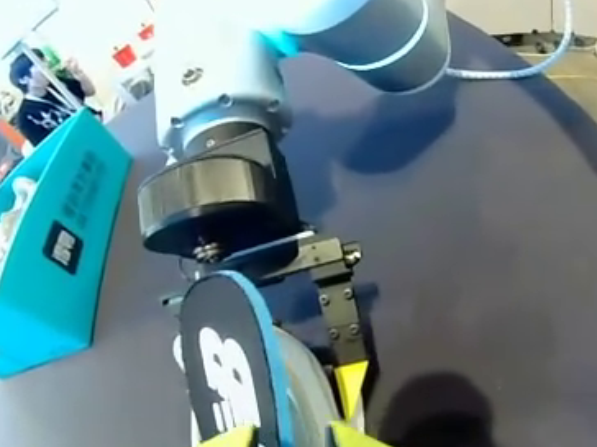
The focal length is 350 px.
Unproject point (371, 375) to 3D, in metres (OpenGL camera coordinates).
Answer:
(0.051, -0.104, -0.219)

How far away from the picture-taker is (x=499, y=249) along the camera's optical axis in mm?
241

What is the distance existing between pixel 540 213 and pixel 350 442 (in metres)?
0.26

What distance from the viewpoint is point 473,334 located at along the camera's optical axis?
21.1 centimetres

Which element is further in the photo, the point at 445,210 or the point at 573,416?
the point at 445,210

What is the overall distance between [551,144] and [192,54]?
33.5 cm

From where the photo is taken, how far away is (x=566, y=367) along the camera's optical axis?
0.554 feet

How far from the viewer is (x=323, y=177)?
0.35 metres

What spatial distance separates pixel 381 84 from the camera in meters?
0.28

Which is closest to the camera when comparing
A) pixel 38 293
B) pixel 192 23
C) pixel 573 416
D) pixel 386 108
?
pixel 573 416

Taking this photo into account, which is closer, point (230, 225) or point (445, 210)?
point (230, 225)

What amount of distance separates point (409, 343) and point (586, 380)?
0.14 metres

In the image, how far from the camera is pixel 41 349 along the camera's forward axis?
32.4cm

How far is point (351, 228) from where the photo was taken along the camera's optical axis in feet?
0.99

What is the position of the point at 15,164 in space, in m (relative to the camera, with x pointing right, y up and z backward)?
(-2.355, 0.645, -2.196)

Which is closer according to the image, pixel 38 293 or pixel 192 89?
pixel 192 89

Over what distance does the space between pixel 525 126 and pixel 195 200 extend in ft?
1.13

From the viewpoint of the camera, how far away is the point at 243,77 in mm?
208

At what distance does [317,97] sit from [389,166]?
18.4 cm

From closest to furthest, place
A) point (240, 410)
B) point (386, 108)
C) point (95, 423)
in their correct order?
1. point (240, 410)
2. point (95, 423)
3. point (386, 108)

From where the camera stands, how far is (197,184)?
0.15m

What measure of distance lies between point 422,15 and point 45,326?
45.6 cm

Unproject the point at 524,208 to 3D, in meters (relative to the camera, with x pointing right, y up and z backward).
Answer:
(0.192, 0.022, -0.254)
